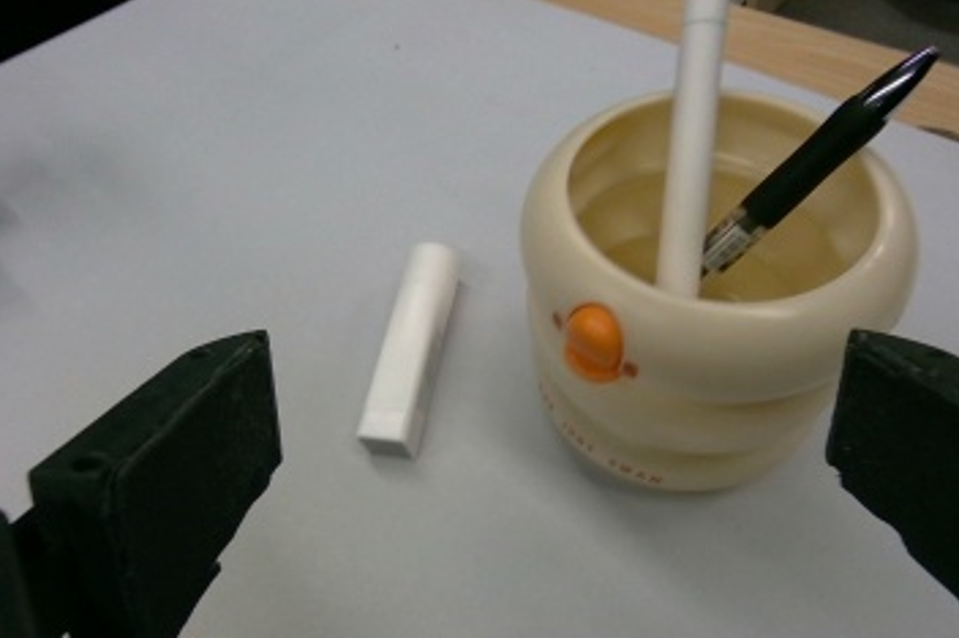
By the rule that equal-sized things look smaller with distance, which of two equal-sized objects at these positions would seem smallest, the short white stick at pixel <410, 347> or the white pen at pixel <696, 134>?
the short white stick
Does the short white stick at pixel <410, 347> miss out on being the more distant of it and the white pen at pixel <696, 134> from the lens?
no
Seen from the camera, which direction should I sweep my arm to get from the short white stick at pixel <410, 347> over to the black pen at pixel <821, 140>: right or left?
right
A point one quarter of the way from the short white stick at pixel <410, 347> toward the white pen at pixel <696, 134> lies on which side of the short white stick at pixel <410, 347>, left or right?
right
